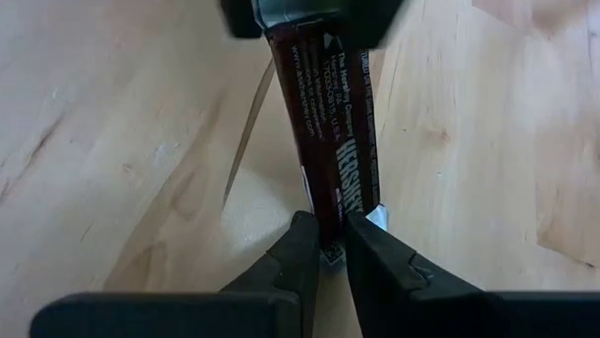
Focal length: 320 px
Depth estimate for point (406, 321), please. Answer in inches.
2.2 inches
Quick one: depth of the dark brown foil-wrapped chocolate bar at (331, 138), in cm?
7.9 centimetres
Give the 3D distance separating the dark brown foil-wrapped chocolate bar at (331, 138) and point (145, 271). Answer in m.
0.058 metres
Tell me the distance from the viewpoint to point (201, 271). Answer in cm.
8.4 centimetres
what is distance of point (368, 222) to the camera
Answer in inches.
3.8 inches
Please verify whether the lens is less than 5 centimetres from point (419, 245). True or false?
false
